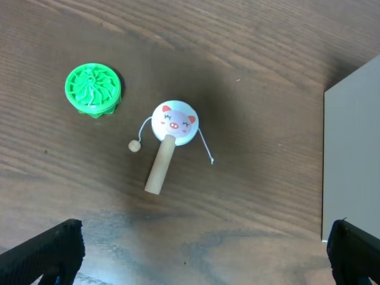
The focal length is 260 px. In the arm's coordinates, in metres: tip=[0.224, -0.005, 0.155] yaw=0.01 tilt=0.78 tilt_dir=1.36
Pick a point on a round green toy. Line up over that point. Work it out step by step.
Round green toy: at (93, 88)
Spot straight below the gripper: (163, 226)
Offset right in the image ≈ -0.076 m
Offset up in the image ≈ 0.126 m
Image right, in the arm's axes = (cos(yaw), sin(yaw)) = (cos(0.01), sin(0.01)) = (1.000, 0.010)
Image up, in the arm's axes = (-sin(yaw), cos(yaw)) = (-0.010, 1.000)
Move = offset right * image right + offset up * image up = -0.076 * (1.000, 0.010) + 0.126 * (-0.010, 1.000) = (-0.077, 0.125) m
Goal = tip + move = (0.224, -0.005) + (-0.077, 0.125) = (0.147, 0.120) m
Distance to move = sqrt((-0.077)^2 + 0.125^2) = 0.147 m
Lined up before the move (within 0.02 m)? 0.147 >= 0.02, so no
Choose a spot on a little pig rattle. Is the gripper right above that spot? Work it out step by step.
Little pig rattle: at (172, 122)
Spot straight below the gripper: (163, 226)
Offset right in the image ≈ 0.003 m
Offset up in the image ≈ 0.104 m
Image right, in the arm's axes = (cos(yaw), sin(yaw)) = (cos(0.01), sin(0.01)) = (1.000, 0.010)
Image up, in the arm's axes = (-sin(yaw), cos(yaw)) = (-0.010, 1.000)
Move = offset right * image right + offset up * image up = 0.003 * (1.000, 0.010) + 0.104 * (-0.010, 1.000) = (0.002, 0.104) m
Goal = tip + move = (0.224, -0.005) + (0.002, 0.104) = (0.226, 0.099) m
Distance to move = sqrt(0.002^2 + 0.104^2) = 0.104 m
Lined up (within 0.02 m)? 0.104 >= 0.02, so no
